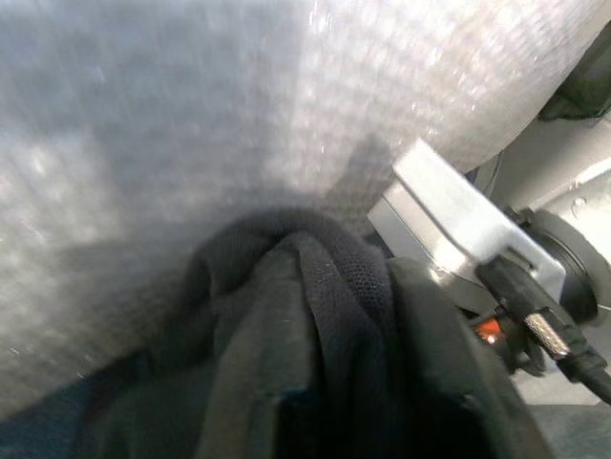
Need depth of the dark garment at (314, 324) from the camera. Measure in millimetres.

About 69mm from the camera.

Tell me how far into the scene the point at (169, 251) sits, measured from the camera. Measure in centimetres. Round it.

I'd estimate 13cm.

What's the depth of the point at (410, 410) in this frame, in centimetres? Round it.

I'd say 7cm.

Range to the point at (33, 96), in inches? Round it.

About 3in from the camera.

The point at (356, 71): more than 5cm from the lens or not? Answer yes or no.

yes

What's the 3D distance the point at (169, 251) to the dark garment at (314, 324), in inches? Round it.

Around 3in, point to point.

